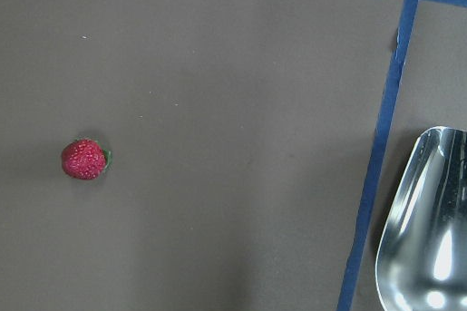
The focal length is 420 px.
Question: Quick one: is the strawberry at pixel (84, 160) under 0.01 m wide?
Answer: no

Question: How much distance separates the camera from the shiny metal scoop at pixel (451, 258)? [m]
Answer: 0.291 m

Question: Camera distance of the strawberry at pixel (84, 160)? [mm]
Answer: 310 mm

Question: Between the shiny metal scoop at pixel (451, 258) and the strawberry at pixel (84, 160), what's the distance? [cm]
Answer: 27.0 cm

